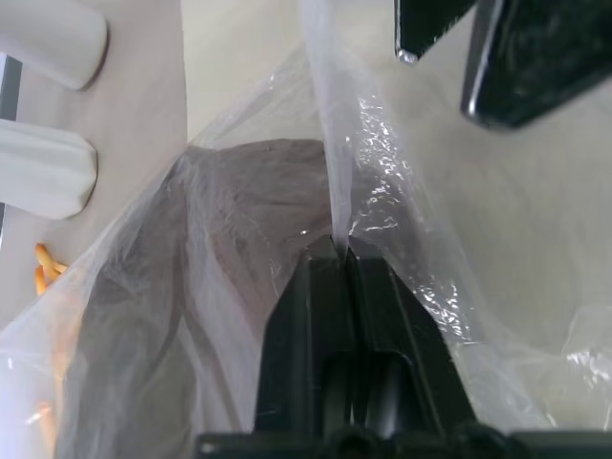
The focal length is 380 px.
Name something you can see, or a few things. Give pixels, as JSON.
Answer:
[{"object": "clear plastic bag", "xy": [401, 220]}]

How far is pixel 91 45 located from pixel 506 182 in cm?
37.8

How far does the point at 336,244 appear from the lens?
9.3 cm

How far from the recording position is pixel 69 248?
12.78 inches

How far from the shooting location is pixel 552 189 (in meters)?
0.106

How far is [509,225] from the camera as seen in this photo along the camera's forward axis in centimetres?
11.1

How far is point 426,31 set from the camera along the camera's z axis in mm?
104

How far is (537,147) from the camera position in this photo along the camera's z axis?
110 mm

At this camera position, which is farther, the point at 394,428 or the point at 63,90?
the point at 63,90

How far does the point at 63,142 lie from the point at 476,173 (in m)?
0.315

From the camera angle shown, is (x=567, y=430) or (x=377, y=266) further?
(x=377, y=266)

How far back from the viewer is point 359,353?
63 millimetres

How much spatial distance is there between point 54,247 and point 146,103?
6.60 inches

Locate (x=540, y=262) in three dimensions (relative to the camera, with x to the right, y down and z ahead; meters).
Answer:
(0.066, 0.009, 0.105)

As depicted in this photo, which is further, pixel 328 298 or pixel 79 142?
pixel 79 142

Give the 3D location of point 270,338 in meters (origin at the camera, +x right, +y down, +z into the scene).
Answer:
(-0.006, 0.019, 0.066)

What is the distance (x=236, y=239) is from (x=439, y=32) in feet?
0.280

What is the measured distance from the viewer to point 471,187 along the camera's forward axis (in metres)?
0.117
